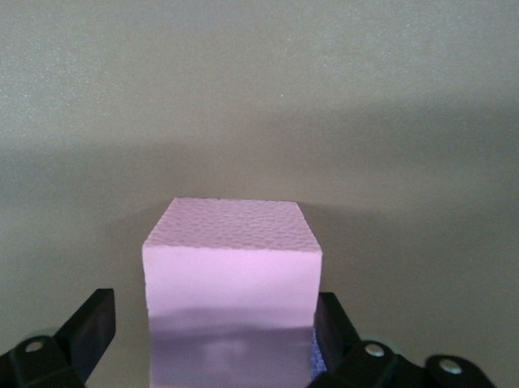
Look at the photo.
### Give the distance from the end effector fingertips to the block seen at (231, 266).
~6.6 cm

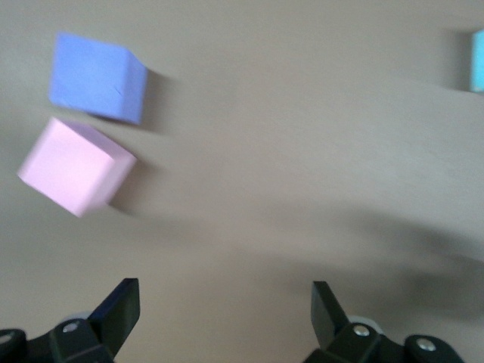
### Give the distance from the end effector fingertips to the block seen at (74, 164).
~18.0 cm

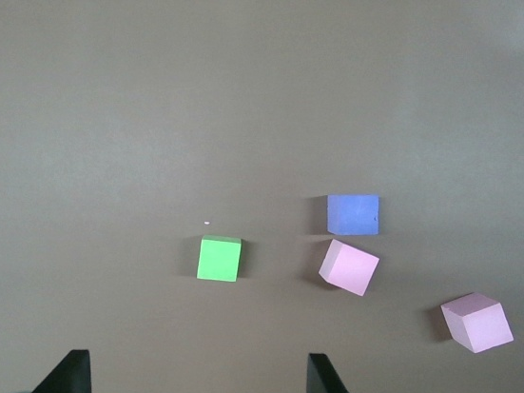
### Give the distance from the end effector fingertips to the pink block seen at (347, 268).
~43.0 cm

